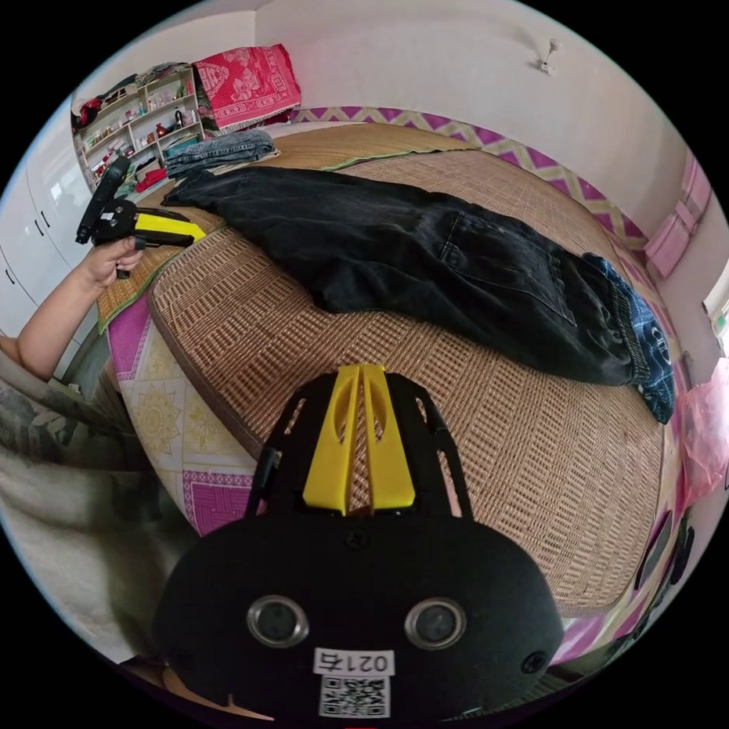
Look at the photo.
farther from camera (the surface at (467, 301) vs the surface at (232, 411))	The surface at (467, 301)
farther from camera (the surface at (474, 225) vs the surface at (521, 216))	The surface at (521, 216)
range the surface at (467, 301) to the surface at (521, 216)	24.3 inches
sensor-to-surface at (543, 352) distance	10.4 inches
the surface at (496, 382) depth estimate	10.6 inches
